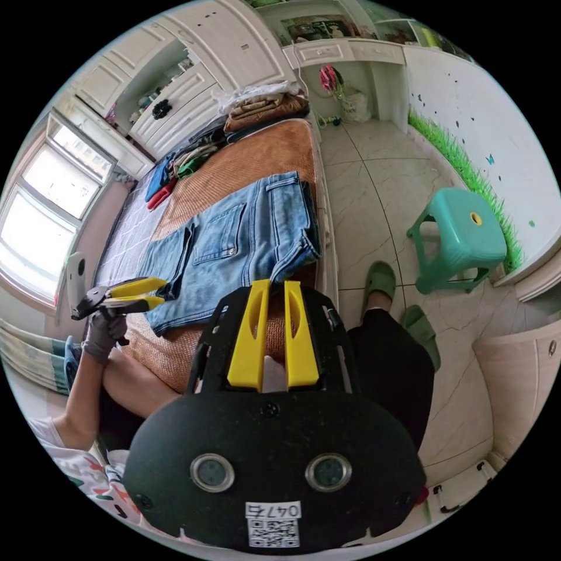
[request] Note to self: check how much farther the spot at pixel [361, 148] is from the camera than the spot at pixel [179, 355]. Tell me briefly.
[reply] The gap is 0.61m.
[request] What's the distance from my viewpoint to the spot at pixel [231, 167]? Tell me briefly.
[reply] The spot at pixel [231, 167] sits about 0.43m away.
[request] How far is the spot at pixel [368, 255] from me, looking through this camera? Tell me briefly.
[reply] It's roughly 0.66m from the lens.
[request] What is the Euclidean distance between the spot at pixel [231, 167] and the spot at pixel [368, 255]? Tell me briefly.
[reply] Approximately 0.63m.
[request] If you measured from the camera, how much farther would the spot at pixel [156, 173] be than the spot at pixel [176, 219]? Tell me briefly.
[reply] By about 0.17m.
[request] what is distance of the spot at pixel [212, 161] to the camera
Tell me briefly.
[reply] I'd estimate 0.51m.
